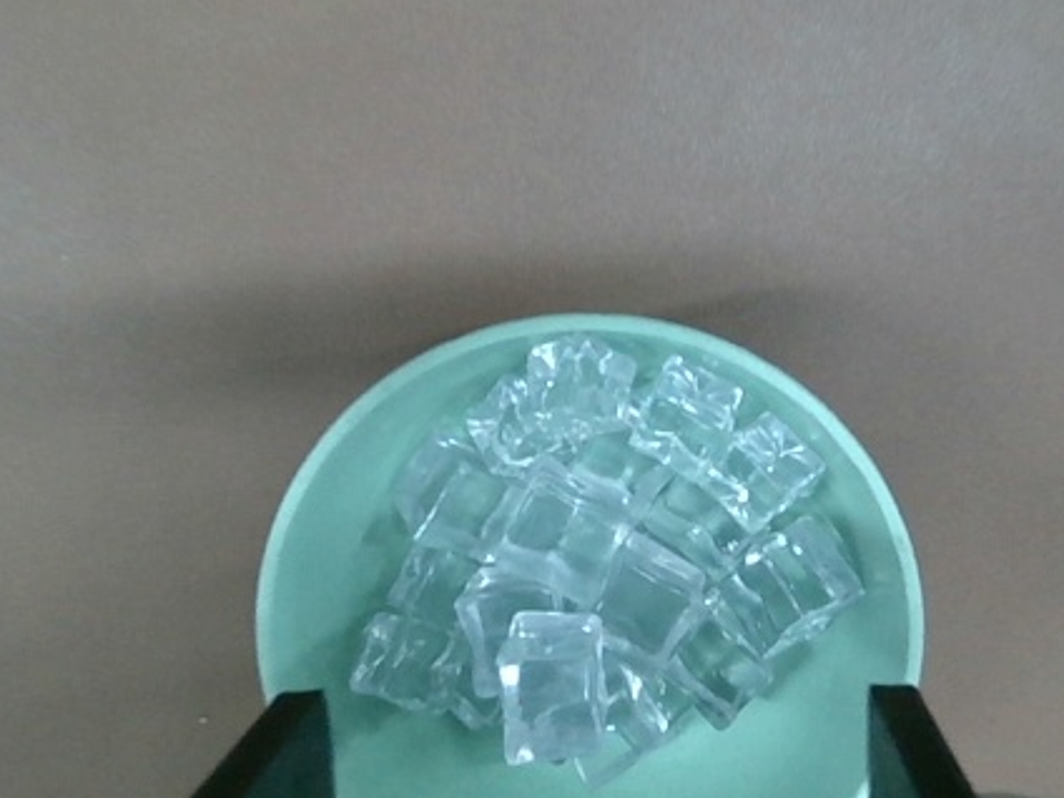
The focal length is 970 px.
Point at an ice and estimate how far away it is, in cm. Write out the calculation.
Location: (553, 716)
Opposite edges: (548, 612), (553, 760)
Size in the image = sqrt((553 - 548)^2 + (760 - 612)^2) = 148 px
Physical size ≈ 3.4 cm
Depth = focal length * physical size / size in the image = 970 * 3.4 / 148 = 22.3 cm
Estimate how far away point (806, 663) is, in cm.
21.9
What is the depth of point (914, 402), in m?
0.241
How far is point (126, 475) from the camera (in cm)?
24.3
